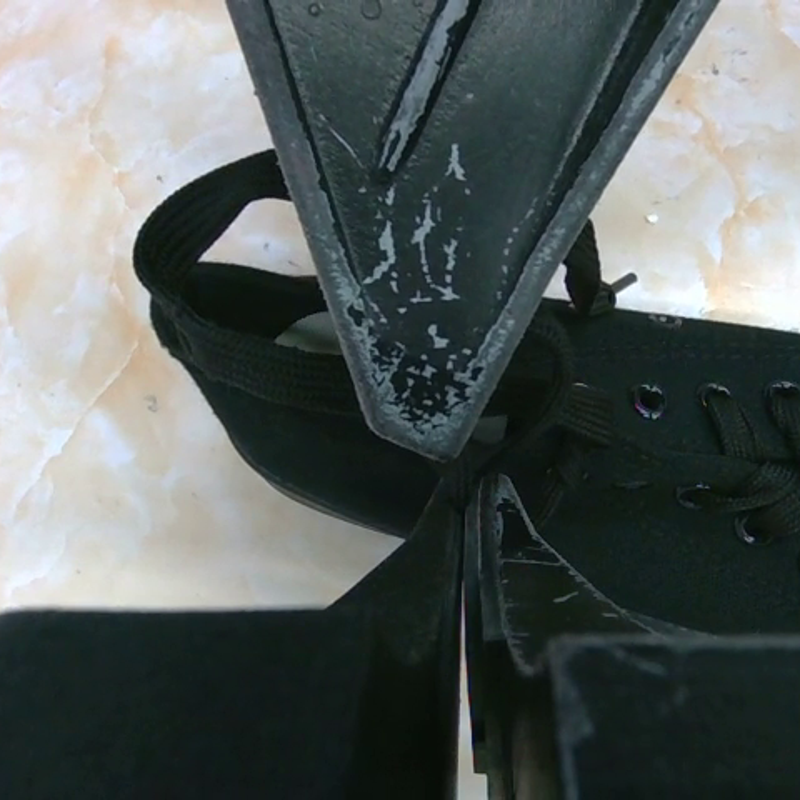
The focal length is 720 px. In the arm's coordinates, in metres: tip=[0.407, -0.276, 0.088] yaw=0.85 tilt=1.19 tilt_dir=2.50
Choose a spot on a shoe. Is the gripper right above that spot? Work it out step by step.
Shoe: pixel (780, 482)
Where the gripper would land: (476, 493)
Error right in the picture ≈ 0.063 m
Error up in the picture ≈ 0.004 m
Picture right, in the arm's axes = (cos(yaw), sin(yaw)) = (cos(0.85), sin(0.85)) = (0.660, 0.751)
Picture up, in the arm's axes = (-sin(yaw), cos(yaw)) = (-0.751, 0.660)
Move = error right × picture right + error up × picture up = 0.063 × (0.660, 0.751) + 0.004 × (-0.751, 0.660) = (0.039, 0.050) m
Target = tip + move = (0.407, -0.276) + (0.039, 0.050) = (0.446, -0.226) m
Distance to move = √(0.039² + 0.050²) = 0.063 m
Lined up (within 0.02 m)? 0.063 ≥ 0.02, so no
